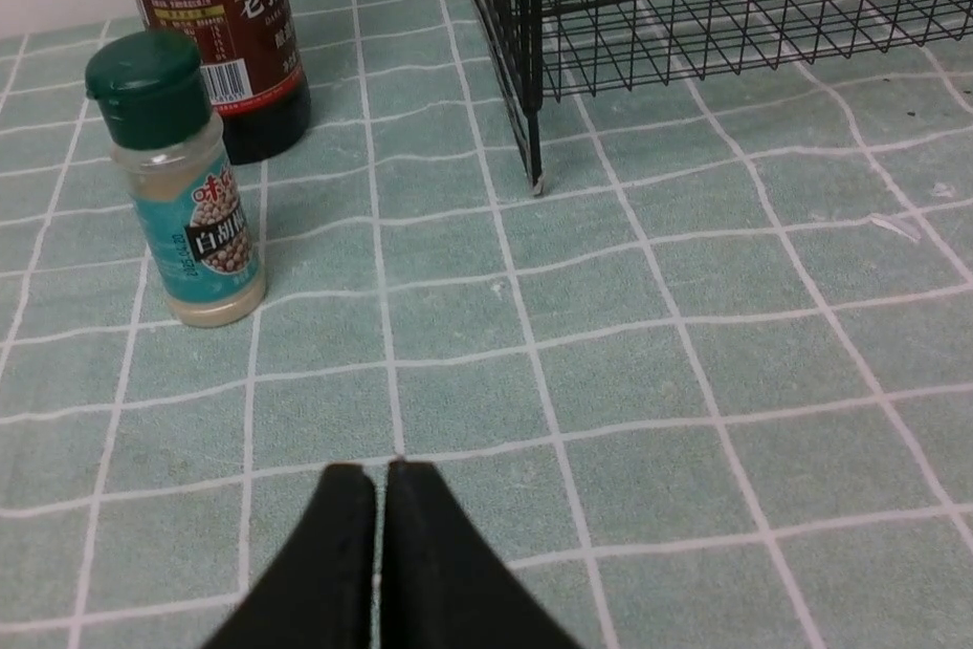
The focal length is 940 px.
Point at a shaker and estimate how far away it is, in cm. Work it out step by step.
Position in the image: (186, 190)
Opposite edges: (130, 36), (226, 324)
Span in the image = √((226 − 130)² + (324 − 36)²) = 304 px
Actual span ≈ 10.6 cm
Distance from the camera = focal length × actual span / span in the image = 940 × 10.6 / 304 = 32.8 cm
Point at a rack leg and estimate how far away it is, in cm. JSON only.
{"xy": [535, 182], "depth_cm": 37.8}
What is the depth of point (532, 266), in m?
0.35
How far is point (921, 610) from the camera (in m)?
0.24
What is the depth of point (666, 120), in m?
0.40
